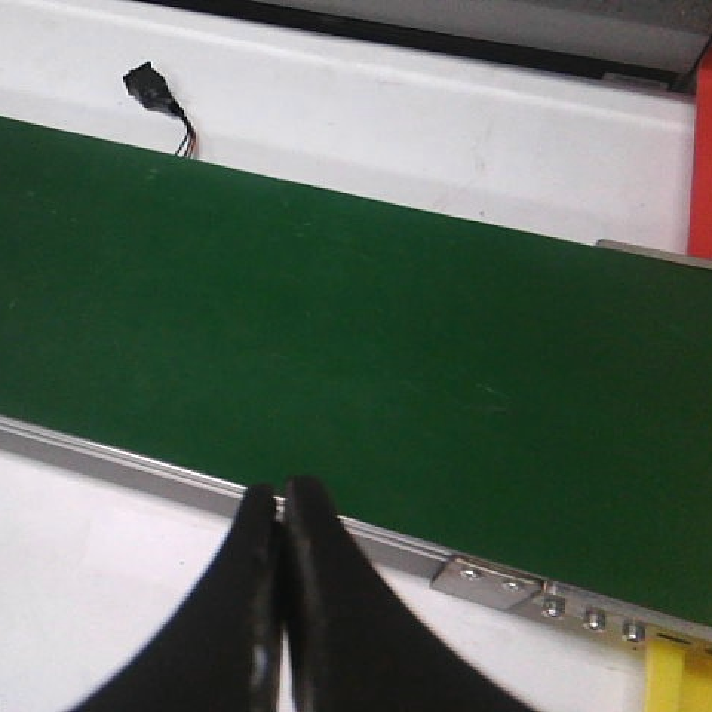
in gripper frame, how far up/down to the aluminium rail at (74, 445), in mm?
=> The up/down move of the end effector in its own frame that lines it up with the aluminium rail at (74, 445) is 73 millimetres down.
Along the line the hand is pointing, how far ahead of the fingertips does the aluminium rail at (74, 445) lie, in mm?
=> 164 millimetres or so.
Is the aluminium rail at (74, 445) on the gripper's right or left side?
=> My answer: left.
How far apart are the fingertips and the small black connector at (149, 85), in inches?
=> roughly 15.4 inches
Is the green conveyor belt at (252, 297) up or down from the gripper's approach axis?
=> In the tool frame, the vertical direction toward the green conveyor belt at (252, 297) is down.
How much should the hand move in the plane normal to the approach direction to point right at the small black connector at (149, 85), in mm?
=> The gripper should go 79 millimetres to the left and 60 millimetres up.
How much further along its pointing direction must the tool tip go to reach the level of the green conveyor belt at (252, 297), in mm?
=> 205 millimetres in the pointing direction.
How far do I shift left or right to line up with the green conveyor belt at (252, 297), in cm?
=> Around 1.2 centimetres to the left.
